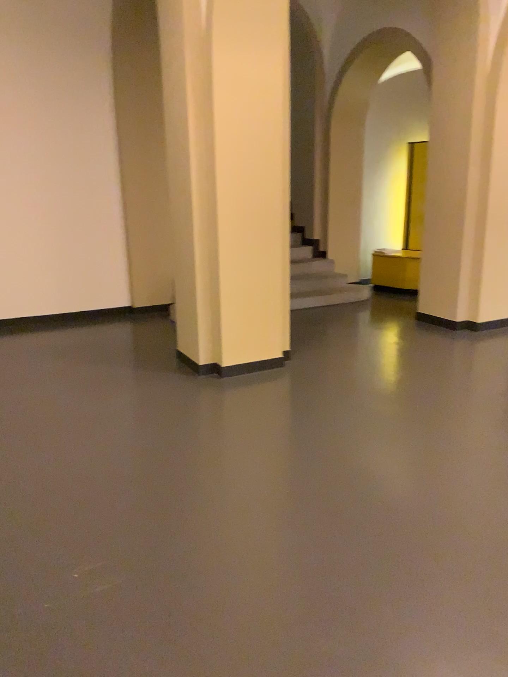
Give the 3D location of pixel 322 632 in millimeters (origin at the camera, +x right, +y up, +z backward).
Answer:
(229, -987, -1846)

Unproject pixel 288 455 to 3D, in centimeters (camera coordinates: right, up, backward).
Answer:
(19, -67, -306)

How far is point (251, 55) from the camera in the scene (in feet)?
12.5

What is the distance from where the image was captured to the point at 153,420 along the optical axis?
353 cm

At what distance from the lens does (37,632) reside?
6.10 feet

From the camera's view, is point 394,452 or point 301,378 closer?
point 394,452

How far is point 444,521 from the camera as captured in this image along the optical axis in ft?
8.04

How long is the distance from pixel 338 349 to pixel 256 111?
2121 millimetres

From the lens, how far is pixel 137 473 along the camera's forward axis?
287cm

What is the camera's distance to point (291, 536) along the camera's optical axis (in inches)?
92.7

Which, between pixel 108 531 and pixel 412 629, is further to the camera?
pixel 108 531

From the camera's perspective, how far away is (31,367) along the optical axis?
181 inches

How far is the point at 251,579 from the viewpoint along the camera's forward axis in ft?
6.89

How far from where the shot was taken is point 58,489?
2727 millimetres

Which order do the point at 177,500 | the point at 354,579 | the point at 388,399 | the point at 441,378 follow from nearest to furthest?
the point at 354,579 < the point at 177,500 < the point at 388,399 < the point at 441,378

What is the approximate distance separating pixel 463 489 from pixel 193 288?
2.46 meters

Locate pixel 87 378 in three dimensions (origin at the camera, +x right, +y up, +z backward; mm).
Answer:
(-1271, -362, -4324)

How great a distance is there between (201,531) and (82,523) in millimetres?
523

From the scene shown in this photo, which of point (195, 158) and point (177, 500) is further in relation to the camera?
point (195, 158)

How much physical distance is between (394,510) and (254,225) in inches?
92.2

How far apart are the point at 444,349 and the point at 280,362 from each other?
4.88 feet

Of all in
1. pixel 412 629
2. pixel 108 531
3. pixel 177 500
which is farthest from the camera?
pixel 177 500

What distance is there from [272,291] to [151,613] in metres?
2.79
